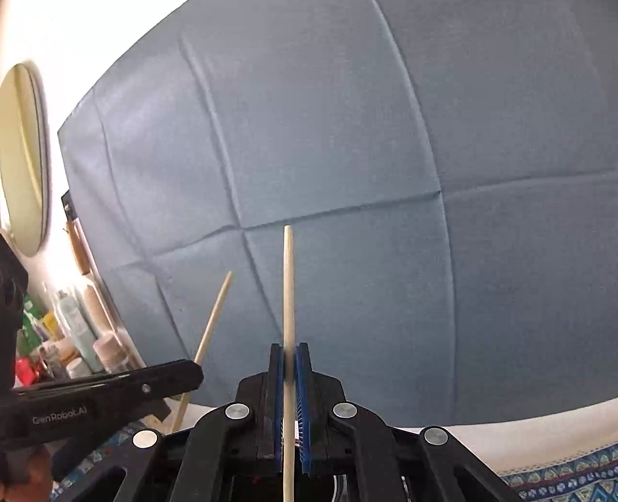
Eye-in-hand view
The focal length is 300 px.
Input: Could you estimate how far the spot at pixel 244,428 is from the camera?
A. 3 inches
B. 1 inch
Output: A
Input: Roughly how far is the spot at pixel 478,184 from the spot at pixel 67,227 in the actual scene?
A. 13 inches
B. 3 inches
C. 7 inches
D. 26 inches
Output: D
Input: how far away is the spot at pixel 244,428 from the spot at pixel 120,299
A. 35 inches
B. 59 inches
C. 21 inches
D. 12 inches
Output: C
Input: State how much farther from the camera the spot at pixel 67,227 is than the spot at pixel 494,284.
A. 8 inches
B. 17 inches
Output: A
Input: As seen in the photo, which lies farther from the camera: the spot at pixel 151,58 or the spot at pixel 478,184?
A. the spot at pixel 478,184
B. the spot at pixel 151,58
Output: B
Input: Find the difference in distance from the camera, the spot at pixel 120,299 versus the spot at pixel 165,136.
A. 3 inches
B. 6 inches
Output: B
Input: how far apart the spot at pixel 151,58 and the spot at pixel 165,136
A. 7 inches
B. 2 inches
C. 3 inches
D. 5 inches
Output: D
